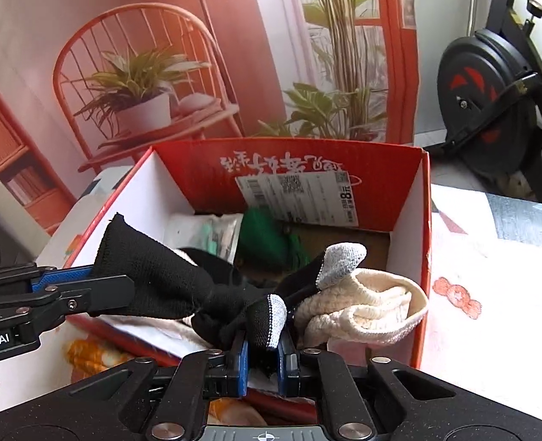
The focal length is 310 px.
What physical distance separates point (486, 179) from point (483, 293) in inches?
36.92

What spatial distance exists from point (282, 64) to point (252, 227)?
1.797 feet

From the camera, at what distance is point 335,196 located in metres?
0.339

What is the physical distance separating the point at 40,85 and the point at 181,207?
58.8cm

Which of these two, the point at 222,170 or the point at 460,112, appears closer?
the point at 222,170

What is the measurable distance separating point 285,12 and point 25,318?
0.750 m

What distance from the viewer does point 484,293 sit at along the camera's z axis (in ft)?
0.944

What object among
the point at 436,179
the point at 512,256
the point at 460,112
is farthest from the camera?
the point at 436,179

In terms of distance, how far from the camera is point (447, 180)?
3.495ft

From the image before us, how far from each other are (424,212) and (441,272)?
0.135 meters

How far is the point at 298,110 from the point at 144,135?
0.409 metres

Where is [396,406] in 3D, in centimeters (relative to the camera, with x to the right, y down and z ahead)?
(3.0, 4.2, 6.1)

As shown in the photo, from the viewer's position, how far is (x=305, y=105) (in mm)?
807

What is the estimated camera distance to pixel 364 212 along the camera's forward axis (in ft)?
1.115

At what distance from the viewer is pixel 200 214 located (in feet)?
1.456

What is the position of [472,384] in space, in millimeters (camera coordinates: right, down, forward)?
(195, 148, 229)

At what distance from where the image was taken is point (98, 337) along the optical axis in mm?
199

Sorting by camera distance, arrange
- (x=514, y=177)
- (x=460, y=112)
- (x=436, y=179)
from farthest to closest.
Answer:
(x=436, y=179), (x=460, y=112), (x=514, y=177)

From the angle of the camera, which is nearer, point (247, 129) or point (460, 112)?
point (247, 129)

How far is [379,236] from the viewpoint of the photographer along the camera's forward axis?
1.169 feet

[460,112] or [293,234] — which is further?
[460,112]

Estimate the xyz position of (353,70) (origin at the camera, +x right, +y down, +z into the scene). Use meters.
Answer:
(0.212, -0.396, 0.748)

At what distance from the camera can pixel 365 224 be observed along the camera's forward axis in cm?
35.1
